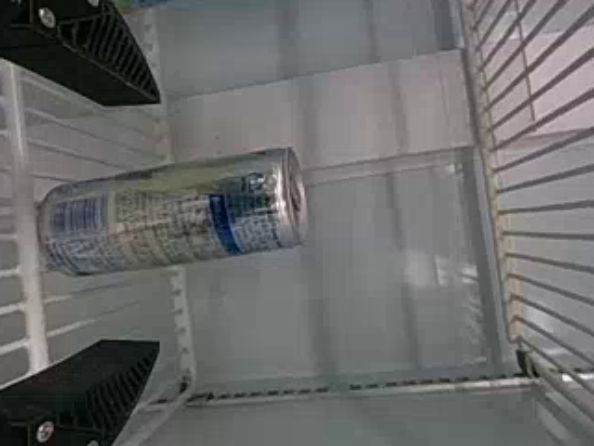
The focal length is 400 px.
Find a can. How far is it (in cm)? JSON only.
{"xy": [177, 214], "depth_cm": 19.2}
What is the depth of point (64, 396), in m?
0.114
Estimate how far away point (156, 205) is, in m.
0.194
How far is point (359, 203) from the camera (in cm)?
36.3
